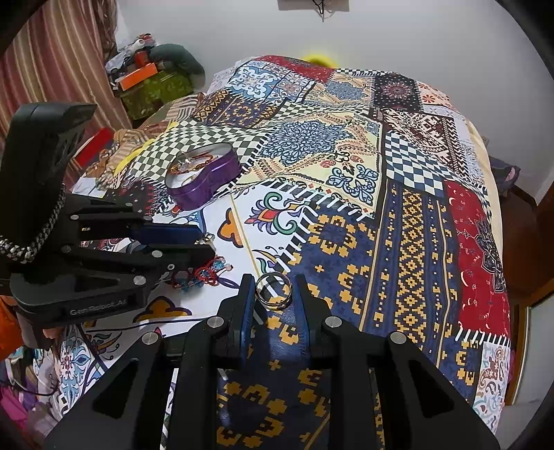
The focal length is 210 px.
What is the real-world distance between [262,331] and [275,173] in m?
0.177

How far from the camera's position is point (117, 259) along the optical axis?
9.9 cm

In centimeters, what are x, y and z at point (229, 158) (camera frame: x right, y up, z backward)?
(-4.9, 8.5, -24.5)

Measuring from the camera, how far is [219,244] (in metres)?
0.168

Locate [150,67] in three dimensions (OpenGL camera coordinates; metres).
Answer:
(-0.805, 1.092, -0.964)

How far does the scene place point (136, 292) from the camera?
0.093 meters

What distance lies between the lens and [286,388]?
87 mm

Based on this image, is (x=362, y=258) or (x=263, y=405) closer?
(x=263, y=405)

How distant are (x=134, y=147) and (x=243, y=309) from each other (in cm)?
92.3

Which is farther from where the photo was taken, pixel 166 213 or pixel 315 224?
pixel 166 213

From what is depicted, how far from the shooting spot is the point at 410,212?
0.188 meters

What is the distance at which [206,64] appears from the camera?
47.82 inches

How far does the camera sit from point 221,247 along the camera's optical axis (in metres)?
0.165

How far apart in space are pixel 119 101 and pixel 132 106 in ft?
0.526

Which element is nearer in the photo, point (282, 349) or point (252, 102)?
point (282, 349)

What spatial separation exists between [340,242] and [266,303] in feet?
0.244

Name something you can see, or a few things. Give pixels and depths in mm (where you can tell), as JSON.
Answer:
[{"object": "purple heart-shaped tin", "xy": [208, 179], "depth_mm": 237}, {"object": "silver ring", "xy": [273, 294]}, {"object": "bedspread", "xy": [416, 242], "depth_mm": 163}]

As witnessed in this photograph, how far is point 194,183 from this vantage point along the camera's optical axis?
22.2cm
